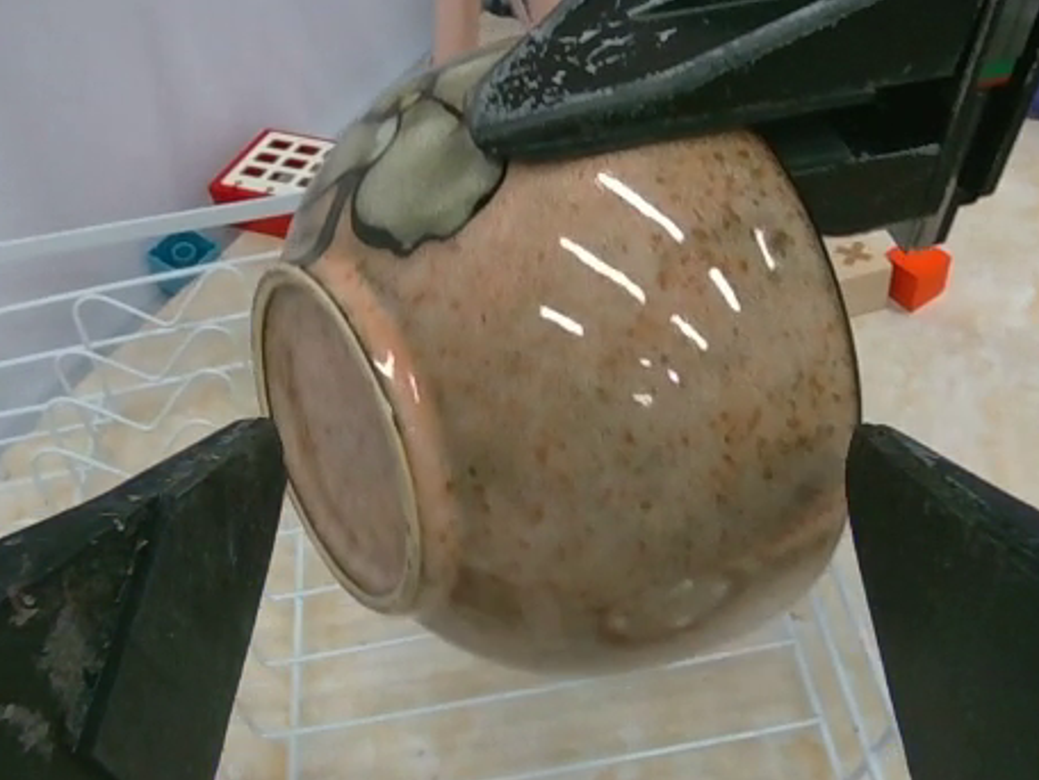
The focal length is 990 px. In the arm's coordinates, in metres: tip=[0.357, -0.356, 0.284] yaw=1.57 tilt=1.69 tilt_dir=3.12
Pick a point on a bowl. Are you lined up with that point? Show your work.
Bowl: pixel (600, 393)
Going straight down, the gripper lands at: (556, 451)
Error right in the image ≈ 0.008 m
Error up in the image ≈ 0.002 m
Image right, in the arm's axes = (cos(yaw), sin(yaw)) = (cos(1.57), sin(1.57)) = (0.001, 1.000)
Image up, in the arm's axes = (-sin(yaw), cos(yaw)) = (-1.000, 0.001)
Move = error right * image right + error up * image up = 0.008 * (0.001, 1.000) + 0.002 * (-1.000, 0.001) = (-0.002, 0.008) m
Goal = tip + move = (0.357, -0.356) + (-0.002, 0.008) = (0.355, -0.348) m
Distance to move = sqrt((-0.002)^2 + 0.008^2) = 0.008 m
Lined up (within 0.02 m)? 0.008 < 0.02, so yes
